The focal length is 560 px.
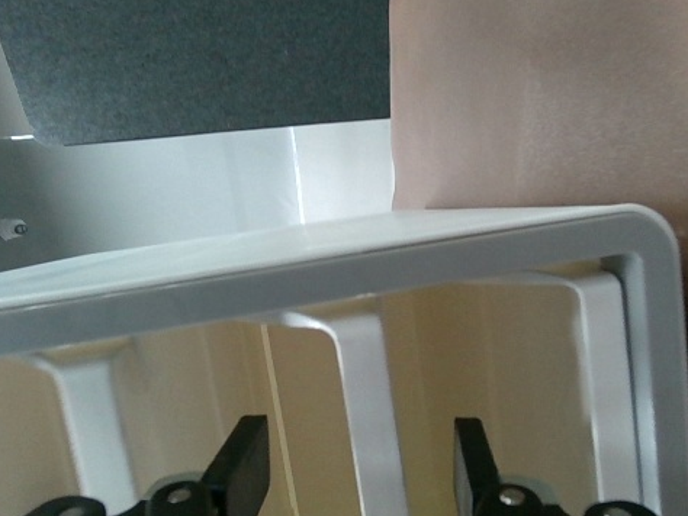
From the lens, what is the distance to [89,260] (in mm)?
351

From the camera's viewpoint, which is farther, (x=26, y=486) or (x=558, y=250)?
(x=26, y=486)

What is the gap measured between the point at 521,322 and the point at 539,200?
7.1 centimetres

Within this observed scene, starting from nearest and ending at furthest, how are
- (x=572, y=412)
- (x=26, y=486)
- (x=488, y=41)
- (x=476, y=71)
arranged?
(x=572, y=412) < (x=26, y=486) < (x=488, y=41) < (x=476, y=71)

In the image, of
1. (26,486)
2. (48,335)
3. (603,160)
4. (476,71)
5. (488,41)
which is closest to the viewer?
(48,335)

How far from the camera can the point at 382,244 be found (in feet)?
0.434

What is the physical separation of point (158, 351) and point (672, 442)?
0.479ft

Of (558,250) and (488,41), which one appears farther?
(488,41)

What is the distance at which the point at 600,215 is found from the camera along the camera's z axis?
13.8 centimetres

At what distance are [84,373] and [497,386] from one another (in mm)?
163

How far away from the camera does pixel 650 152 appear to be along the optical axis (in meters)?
0.160

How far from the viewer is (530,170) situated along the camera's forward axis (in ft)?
0.816

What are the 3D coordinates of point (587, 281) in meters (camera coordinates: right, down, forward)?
(0.065, 0.006, 0.146)

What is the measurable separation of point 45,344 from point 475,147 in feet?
0.827

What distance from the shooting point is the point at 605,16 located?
0.575 ft

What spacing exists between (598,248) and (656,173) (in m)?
0.042

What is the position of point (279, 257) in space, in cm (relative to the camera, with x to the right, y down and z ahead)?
(-1.5, 0.0, 13.5)

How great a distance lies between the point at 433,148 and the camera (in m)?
0.421

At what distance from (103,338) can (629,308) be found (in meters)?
0.133

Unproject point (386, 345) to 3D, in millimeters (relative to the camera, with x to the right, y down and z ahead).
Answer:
(11, 21, 137)

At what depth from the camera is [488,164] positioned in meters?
0.303

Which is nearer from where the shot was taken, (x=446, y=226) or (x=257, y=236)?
(x=446, y=226)

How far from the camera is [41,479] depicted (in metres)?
0.234
